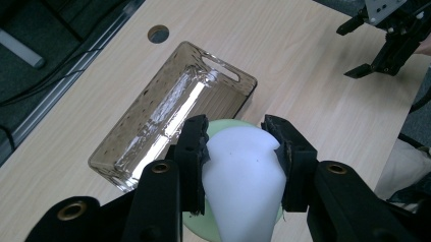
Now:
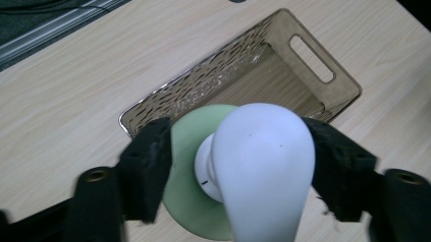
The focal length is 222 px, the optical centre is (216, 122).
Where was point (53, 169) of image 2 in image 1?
hidden
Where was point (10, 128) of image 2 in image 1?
[27, 194]
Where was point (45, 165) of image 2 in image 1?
hidden
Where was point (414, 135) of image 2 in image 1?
[331, 94]
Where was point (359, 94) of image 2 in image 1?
[256, 83]
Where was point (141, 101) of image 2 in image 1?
[99, 146]
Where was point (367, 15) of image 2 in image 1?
[268, 11]
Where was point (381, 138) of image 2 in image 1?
[304, 106]
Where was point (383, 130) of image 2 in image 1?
[304, 99]
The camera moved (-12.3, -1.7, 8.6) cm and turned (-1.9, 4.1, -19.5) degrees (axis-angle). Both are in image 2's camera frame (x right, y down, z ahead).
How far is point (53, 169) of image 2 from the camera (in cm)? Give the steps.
Match in image 1: hidden, so can't triangulate
Depth by eye ≈ 29.2 cm
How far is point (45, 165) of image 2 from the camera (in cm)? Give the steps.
Match in image 1: hidden, so can't triangulate
Depth by eye ≈ 29.3 cm
